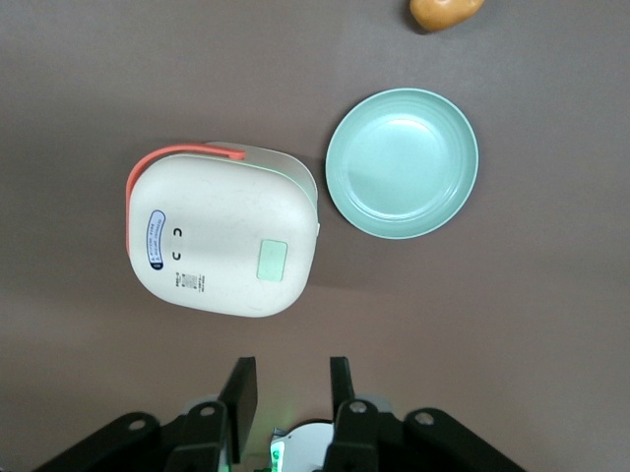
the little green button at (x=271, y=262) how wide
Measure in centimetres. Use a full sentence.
The little green button at (x=271, y=262) has a width of 2.5 centimetres.
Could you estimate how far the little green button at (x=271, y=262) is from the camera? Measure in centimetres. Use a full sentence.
The depth at the little green button at (x=271, y=262) is 37.2 centimetres.
